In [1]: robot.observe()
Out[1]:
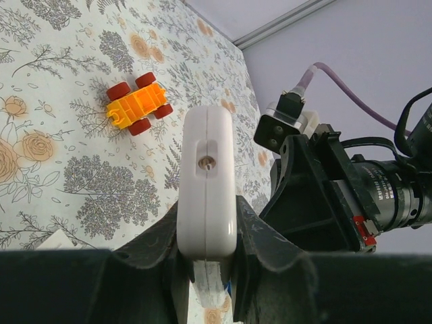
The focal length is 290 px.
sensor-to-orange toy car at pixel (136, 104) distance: 36.1cm
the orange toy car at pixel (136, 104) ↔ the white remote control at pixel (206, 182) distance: 30.2cm
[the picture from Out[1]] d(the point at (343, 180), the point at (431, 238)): 66.9cm
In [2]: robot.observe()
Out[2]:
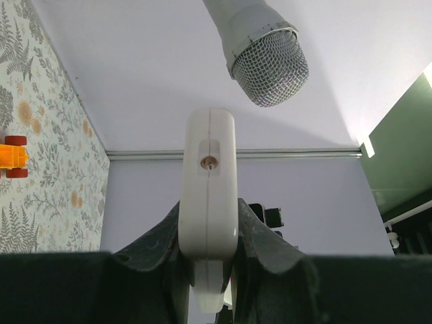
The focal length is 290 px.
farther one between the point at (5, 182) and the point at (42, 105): The point at (42, 105)
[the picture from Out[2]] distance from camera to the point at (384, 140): 185.0cm
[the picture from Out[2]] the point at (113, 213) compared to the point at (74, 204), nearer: The point at (74, 204)
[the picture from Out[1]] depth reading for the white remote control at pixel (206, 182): 8.6cm
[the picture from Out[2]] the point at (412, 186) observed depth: 215.6cm
